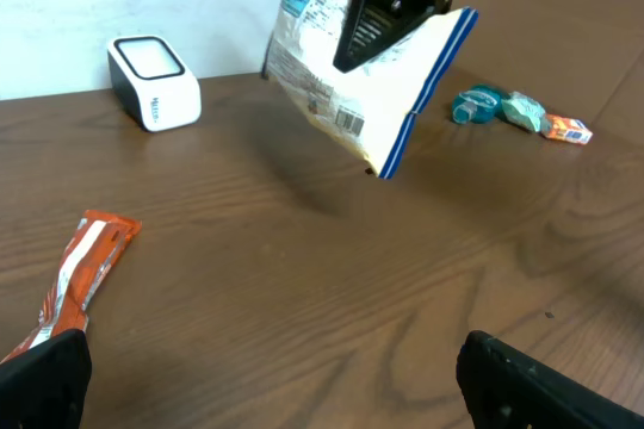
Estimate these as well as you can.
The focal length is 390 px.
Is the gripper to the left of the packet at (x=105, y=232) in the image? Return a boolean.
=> False
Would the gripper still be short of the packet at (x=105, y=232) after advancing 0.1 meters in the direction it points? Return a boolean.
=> True
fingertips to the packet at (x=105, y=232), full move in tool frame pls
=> Left by 0.152 meters, then down by 0.099 meters, then forward by 0.240 meters
